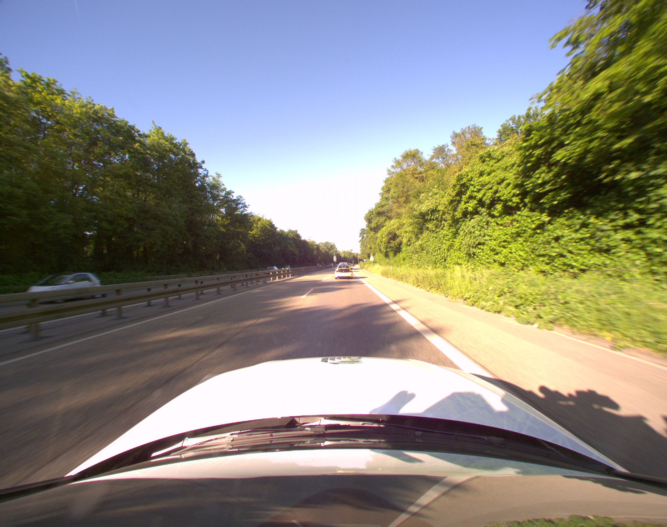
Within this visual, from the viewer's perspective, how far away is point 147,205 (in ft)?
86.6

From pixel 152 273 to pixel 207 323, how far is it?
26440mm

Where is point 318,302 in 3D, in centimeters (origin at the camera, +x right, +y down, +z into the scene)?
(-77, 157, 970)

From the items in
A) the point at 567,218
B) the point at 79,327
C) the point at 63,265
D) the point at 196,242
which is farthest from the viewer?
the point at 196,242

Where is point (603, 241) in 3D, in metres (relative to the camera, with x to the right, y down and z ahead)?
(7.98, -0.62, 7.50)

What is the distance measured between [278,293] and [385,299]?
226 inches

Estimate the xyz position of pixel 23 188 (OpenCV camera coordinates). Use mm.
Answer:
(-21787, -5019, 17275)

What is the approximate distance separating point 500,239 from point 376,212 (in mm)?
28814

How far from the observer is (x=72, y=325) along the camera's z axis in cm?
714

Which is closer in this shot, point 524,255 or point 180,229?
point 524,255

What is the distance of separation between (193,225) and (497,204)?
39.8m

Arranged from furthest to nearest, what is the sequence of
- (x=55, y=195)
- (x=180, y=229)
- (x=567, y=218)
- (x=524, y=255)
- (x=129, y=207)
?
1. (x=180, y=229)
2. (x=129, y=207)
3. (x=55, y=195)
4. (x=524, y=255)
5. (x=567, y=218)

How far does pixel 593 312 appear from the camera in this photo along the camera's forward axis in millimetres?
5090

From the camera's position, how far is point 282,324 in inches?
250

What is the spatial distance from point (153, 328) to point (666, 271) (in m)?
12.6

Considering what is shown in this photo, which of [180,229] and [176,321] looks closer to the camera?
[176,321]

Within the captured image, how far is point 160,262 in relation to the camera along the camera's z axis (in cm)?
3215

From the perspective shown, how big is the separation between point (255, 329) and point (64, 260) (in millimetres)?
27718

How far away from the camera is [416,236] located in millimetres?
25714

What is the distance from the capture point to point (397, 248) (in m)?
35.8

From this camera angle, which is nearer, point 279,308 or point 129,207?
point 279,308

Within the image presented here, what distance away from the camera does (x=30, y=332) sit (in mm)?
6517

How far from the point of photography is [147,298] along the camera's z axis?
8.17m
